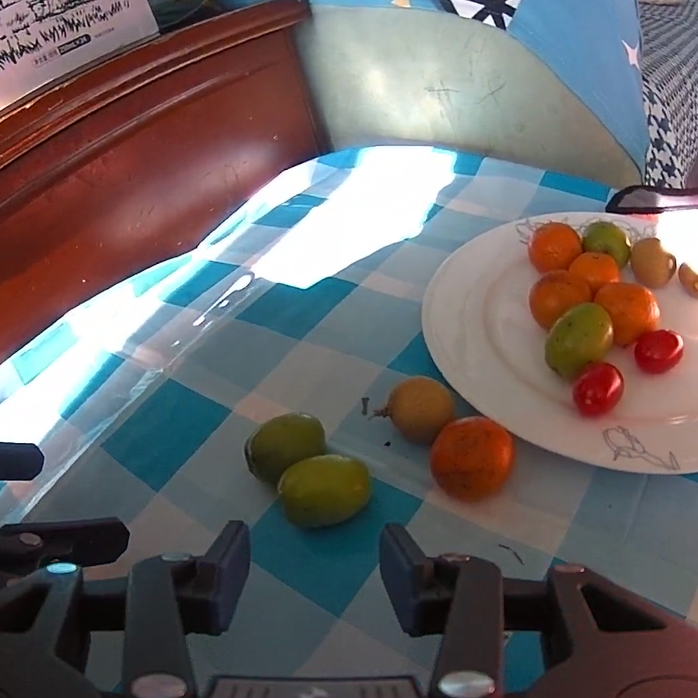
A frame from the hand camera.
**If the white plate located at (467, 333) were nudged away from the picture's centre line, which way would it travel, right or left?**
Right

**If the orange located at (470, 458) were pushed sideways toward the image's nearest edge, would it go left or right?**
Right

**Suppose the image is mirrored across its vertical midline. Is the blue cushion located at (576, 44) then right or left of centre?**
Left

